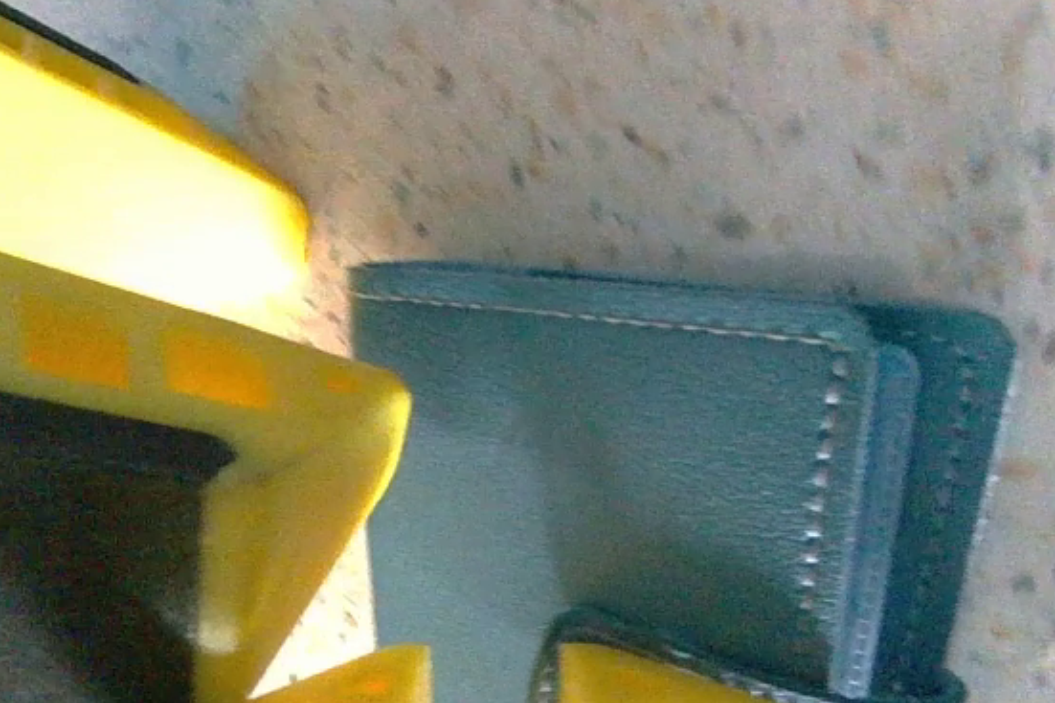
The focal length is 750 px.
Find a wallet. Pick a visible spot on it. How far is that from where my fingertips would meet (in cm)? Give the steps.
Where the fingertips would meet: pixel (494, 678), depth: about 9.3 cm
Wallet: pixel (741, 474), depth: about 7.9 cm
Ahead = object depth - fingertip depth = 7.9 - 9.3 = -1.4 cm
Right of the fingertips: about 2.6 cm
Down from the fingertips: about -2.7 cm
Total distance = sqrt(ahead^2 + right^2 + down^2) = sqrt((-1.4)^2 + 2.6^2 + (-2.7)^2) = 4.0 cm
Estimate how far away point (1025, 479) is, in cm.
8.1
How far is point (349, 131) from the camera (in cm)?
11.9
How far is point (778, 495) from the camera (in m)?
0.077
